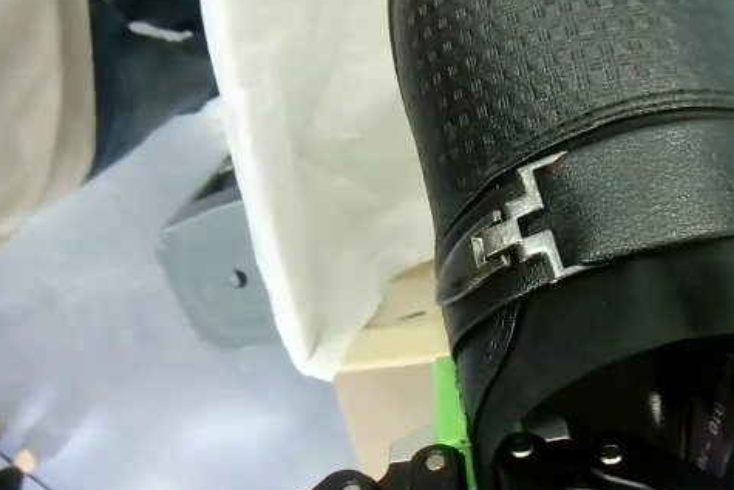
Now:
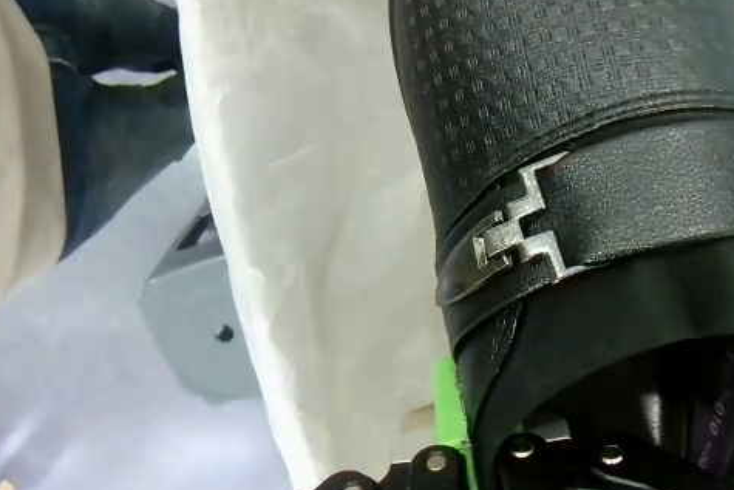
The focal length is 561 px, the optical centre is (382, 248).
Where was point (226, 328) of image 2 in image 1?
[240, 274]
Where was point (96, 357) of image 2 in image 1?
[116, 321]
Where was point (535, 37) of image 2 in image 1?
moved
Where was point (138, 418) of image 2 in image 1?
[157, 381]
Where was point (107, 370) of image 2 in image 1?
[127, 333]
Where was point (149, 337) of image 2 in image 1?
[168, 299]
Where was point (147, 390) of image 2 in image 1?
[166, 352]
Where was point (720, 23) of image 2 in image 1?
on the gripper
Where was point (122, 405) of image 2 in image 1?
[142, 369]
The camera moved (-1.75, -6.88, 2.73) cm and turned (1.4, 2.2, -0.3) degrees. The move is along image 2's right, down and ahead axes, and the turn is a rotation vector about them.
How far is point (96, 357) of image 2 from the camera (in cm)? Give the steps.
Same point in image 1: (116, 321)
Lens distortion: too large to triangulate
Depth by eye ≈ 143.1 cm
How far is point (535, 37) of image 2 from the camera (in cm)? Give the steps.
Same point in image 1: it moved, so can't triangulate
Depth by eye ≈ 10.7 cm
